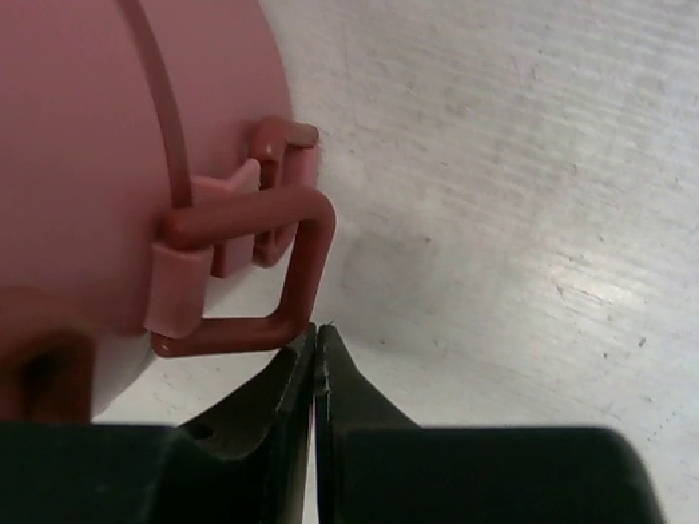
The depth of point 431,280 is 17 cm.
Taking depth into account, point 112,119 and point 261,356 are 12 cm apart.
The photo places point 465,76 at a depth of 14 cm.
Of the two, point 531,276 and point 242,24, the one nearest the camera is point 242,24.
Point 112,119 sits 8 cm from the camera.
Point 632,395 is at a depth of 16 cm.
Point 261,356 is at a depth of 19 cm.
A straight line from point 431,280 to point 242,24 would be 9 cm long.
